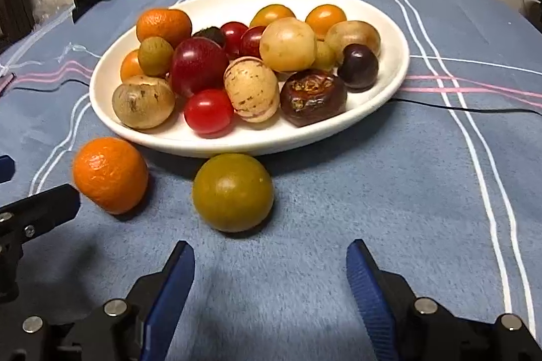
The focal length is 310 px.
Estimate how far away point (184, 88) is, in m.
0.188
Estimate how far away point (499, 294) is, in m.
0.111
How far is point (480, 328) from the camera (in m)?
0.065
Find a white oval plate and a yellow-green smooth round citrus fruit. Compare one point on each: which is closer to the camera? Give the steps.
White oval plate: pixel (219, 8), depth ≈ 30.7 cm
Yellow-green smooth round citrus fruit: pixel (232, 187), depth ≈ 13.6 cm
Comparison: 13.6 < 30.7
Closer to the camera: yellow-green smooth round citrus fruit
